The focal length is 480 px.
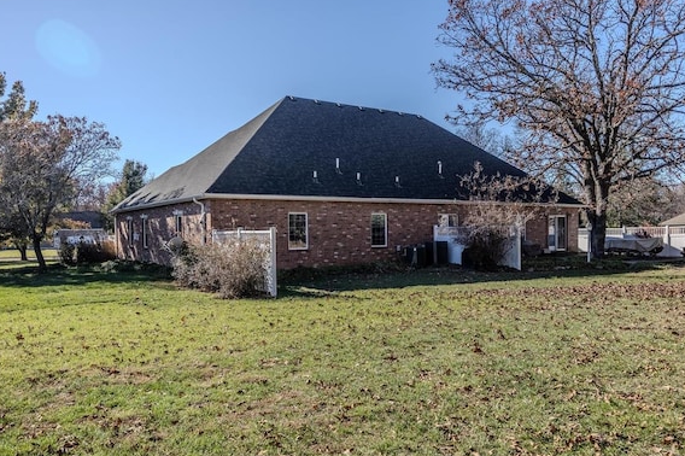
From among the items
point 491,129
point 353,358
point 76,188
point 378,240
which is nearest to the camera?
point 353,358

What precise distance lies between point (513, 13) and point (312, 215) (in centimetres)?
1072

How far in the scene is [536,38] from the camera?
17758 millimetres

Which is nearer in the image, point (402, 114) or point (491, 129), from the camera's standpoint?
point (402, 114)

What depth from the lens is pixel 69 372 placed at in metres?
5.67

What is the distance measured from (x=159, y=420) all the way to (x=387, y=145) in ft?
58.3

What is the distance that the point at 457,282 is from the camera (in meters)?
13.8

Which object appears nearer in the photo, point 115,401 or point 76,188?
point 115,401

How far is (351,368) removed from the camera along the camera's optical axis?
18.4 feet

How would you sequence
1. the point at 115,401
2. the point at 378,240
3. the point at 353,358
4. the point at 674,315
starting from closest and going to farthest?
the point at 115,401 → the point at 353,358 → the point at 674,315 → the point at 378,240

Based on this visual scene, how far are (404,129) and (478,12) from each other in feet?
19.6

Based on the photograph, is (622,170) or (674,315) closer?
(674,315)

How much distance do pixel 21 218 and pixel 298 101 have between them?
43.2 ft

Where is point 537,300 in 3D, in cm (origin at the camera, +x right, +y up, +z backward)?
(430, -161, -1038)

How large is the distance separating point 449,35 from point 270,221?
1029 cm

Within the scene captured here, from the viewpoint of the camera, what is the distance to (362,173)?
18.5 meters

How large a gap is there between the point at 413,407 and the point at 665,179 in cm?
1928

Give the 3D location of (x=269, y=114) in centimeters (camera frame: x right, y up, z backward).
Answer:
(-299, 467, -1969)

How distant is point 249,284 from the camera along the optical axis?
37.9 ft

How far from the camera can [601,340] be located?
6.62 m

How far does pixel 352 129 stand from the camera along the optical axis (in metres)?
20.8

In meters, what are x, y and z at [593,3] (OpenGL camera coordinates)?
(9.14, 8.16, -17.29)

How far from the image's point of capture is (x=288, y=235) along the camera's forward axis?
16.4 meters
